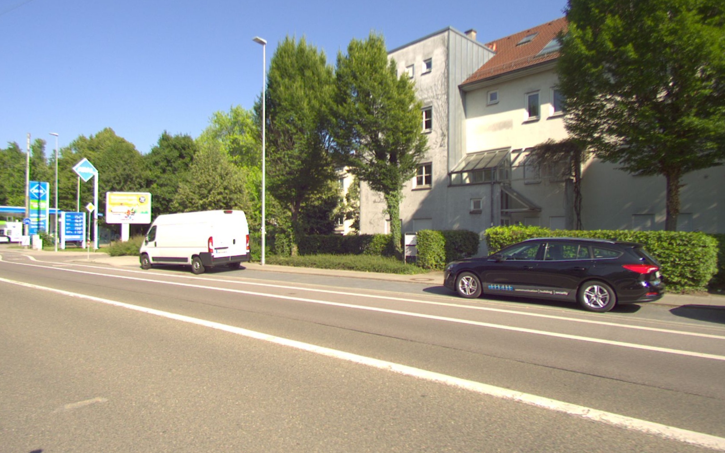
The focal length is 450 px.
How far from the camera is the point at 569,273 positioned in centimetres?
946

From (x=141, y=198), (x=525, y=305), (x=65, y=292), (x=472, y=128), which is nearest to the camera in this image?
(x=525, y=305)

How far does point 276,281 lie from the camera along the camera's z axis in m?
15.0

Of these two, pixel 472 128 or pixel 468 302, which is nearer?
pixel 468 302

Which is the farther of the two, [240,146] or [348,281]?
[240,146]

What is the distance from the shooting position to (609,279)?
29.8 ft

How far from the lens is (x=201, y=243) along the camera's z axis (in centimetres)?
1722

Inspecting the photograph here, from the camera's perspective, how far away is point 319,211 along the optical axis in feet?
122

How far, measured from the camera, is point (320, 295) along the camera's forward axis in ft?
37.1

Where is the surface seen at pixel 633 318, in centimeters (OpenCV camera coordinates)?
(506, 168, 876)

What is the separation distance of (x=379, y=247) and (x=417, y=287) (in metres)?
8.39

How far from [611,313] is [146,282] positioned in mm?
12737

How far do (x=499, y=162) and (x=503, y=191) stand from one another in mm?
1320

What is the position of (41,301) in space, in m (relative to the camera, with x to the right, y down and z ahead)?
(-6.97, 1.58, 9.25)

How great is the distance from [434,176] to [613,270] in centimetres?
1393

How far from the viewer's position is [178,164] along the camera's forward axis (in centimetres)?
4340

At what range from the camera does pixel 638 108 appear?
42.1ft

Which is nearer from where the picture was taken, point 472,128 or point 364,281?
point 364,281

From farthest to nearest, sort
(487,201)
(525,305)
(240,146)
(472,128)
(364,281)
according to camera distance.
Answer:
(240,146)
(472,128)
(487,201)
(364,281)
(525,305)

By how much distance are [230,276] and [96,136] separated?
2306 inches

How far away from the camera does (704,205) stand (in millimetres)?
16354

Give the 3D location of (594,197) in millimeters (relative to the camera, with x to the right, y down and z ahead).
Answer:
(9387, -1129, 18832)

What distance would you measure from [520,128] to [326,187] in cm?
933
